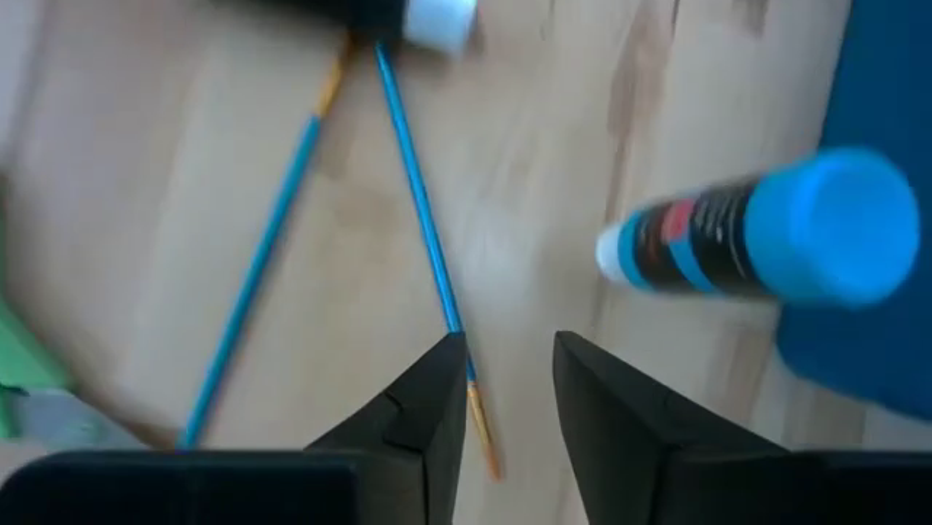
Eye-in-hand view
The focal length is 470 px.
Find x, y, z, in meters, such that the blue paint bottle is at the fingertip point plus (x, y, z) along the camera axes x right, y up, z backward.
0.057, 0.026, 0.014

